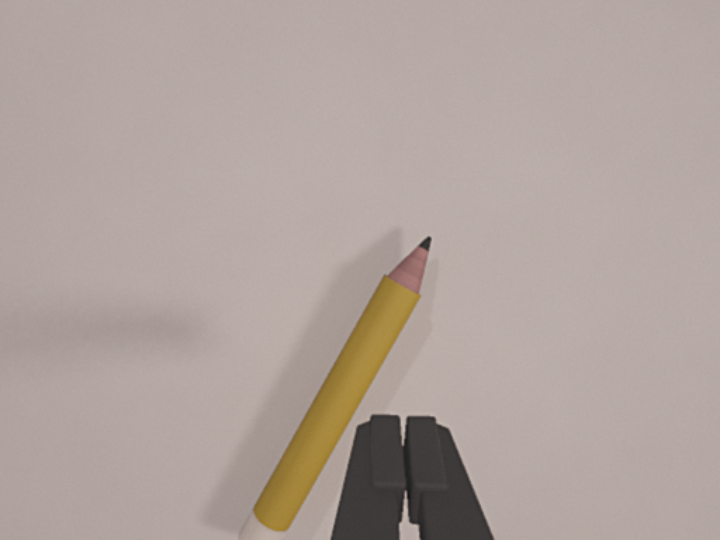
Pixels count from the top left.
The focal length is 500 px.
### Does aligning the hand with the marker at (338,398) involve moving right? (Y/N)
N

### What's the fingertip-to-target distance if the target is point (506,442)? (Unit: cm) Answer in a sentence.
Measured from the fingertips, point (506,442) is 6.0 cm away.

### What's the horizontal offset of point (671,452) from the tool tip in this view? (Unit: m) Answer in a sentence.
Measured left/right from the fingertips, point (671,452) sits 0.085 m to the right.

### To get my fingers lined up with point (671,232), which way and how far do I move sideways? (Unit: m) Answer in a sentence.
The side-to-side move that centers the gripper on point (671,232) is 0.079 m to the right.

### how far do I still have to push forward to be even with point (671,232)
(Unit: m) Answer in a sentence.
The forward offset of point (671,232) from the gripper's fingertips along the tool axis is 0.058 m.

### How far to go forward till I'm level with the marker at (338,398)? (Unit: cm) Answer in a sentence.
Looking down the gripper's axis, the fingertips are behind the marker at (338,398) by 2.5 cm.

